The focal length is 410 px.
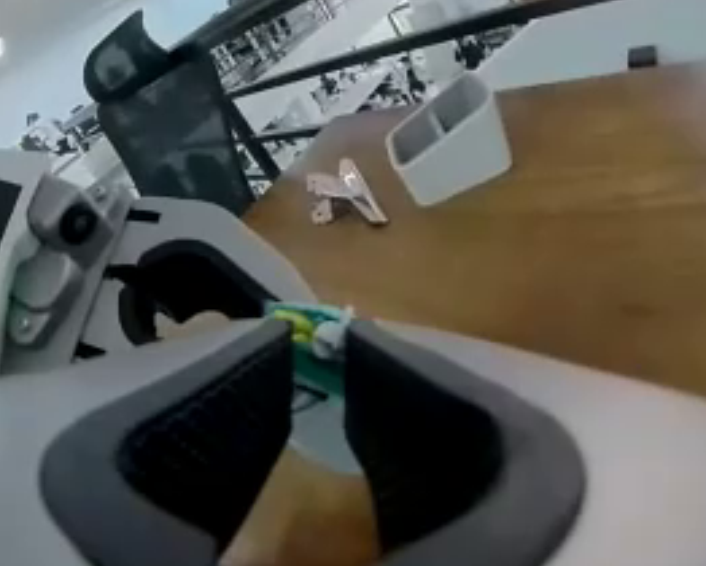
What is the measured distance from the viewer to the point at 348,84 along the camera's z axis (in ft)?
16.915

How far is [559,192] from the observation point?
0.361 m

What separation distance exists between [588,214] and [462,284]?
0.124 m

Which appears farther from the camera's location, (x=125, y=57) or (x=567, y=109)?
(x=125, y=57)

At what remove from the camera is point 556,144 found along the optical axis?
1.306ft

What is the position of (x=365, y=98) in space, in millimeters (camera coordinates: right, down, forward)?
(199, -2470, 5141)

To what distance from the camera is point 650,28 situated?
1526mm

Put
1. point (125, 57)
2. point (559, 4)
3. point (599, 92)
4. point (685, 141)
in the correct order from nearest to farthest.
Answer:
point (685, 141) < point (599, 92) < point (559, 4) < point (125, 57)

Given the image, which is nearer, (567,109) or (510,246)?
(510,246)

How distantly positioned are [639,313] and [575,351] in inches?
1.98

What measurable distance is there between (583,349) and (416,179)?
0.231m

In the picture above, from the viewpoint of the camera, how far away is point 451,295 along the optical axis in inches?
14.19

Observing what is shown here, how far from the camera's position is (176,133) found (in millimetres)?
967

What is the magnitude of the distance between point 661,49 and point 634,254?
216.8 cm

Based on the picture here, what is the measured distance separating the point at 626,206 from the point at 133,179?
123.3 cm

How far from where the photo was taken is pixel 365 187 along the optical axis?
52.4 centimetres

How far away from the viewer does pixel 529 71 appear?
6.427 feet

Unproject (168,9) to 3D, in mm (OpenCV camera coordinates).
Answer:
(-2458, -3404, 4099)

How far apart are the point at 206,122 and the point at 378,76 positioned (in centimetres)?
488.5

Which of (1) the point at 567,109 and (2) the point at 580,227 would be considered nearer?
(2) the point at 580,227

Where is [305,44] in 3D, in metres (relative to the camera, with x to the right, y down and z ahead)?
(-0.601, -3.070, 4.637)

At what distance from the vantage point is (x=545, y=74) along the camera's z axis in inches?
76.31

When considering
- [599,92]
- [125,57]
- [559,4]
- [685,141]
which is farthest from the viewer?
[125,57]
